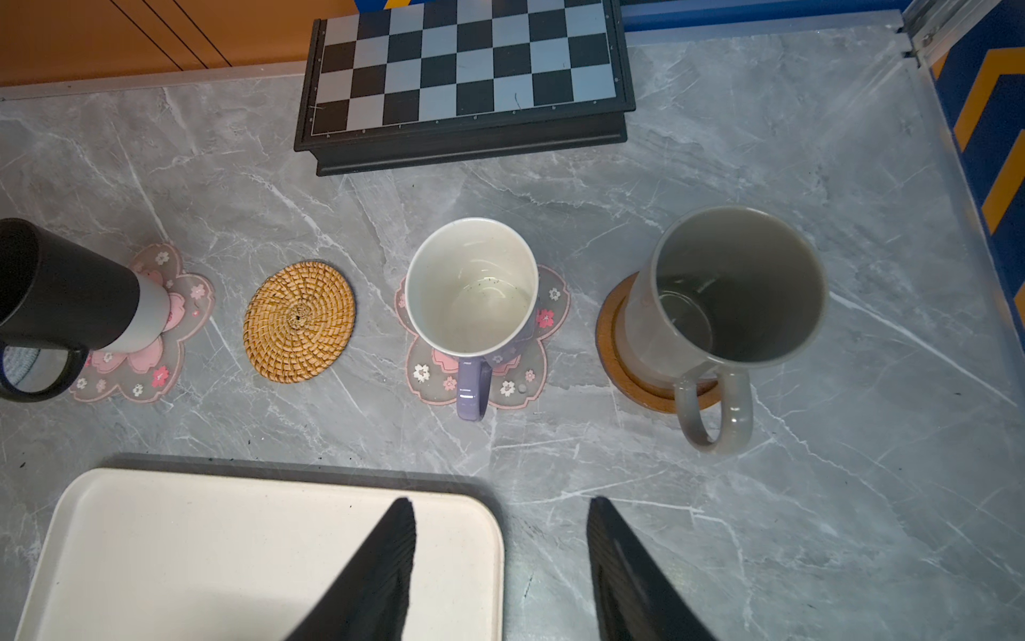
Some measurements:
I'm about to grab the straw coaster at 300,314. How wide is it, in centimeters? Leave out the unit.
10.7
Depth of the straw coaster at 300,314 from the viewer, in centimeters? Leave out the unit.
33.1
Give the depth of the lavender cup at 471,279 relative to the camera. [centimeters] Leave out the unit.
30.4
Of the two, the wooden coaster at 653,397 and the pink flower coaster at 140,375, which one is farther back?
pink flower coaster
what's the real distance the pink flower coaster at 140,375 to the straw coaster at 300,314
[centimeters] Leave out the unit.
16.5
